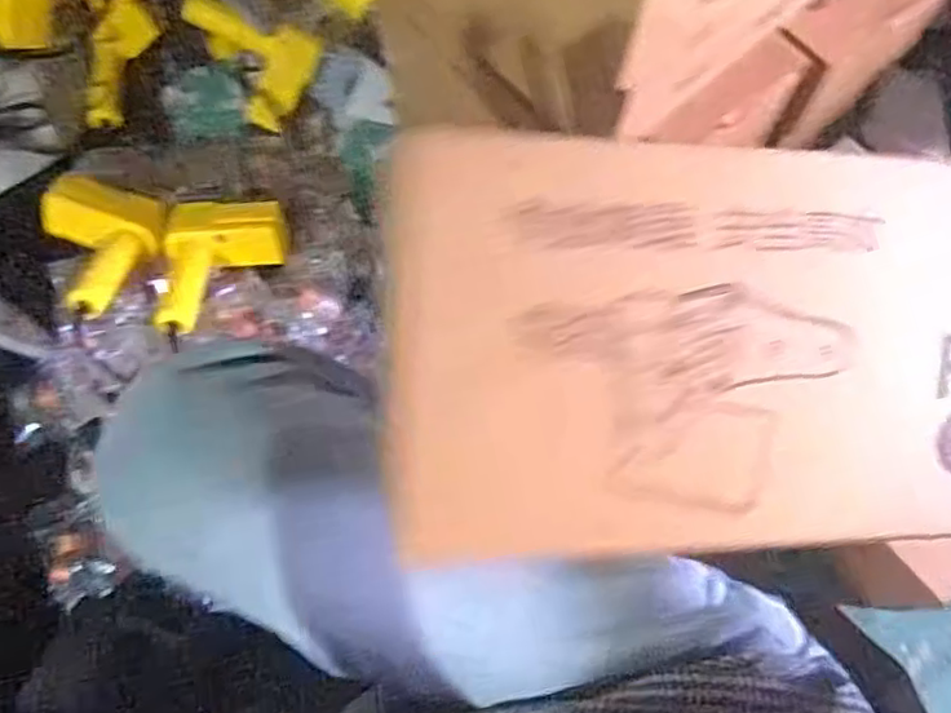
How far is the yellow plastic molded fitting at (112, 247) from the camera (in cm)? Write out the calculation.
Opposite edges: (90, 177), (90, 318)
Physical size ≈ 14.4 cm
Size in the image = 318 - 177 = 141 px
Focal length ≈ 770 px
Depth = focal length × physical size / size in the image = 770 × 14.4 / 141 = 78.6 cm
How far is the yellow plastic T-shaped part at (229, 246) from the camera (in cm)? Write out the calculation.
Opposite edges: (162, 253), (288, 253)
Physical size ≈ 12.9 cm
Size in the image = 288 - 162 = 126 px
Depth = focal length × physical size / size in the image = 770 × 12.9 / 126 = 78.8 cm
